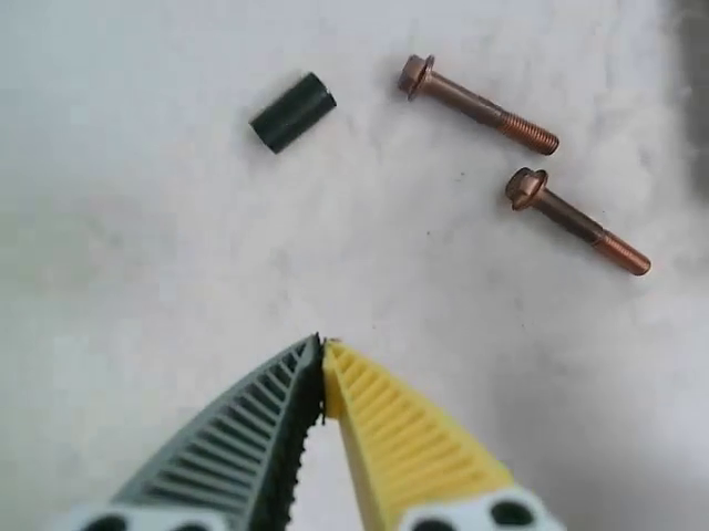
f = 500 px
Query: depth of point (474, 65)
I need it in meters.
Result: 0.247 meters, roughly.
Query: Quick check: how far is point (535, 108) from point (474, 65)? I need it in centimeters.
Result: I'd say 3.7 centimeters.
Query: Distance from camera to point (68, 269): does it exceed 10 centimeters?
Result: Yep
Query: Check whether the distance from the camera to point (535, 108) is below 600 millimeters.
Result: Yep
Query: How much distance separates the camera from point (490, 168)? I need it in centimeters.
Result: I'd say 24.6 centimeters.
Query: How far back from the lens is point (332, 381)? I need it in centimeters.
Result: I'd say 12.0 centimeters.
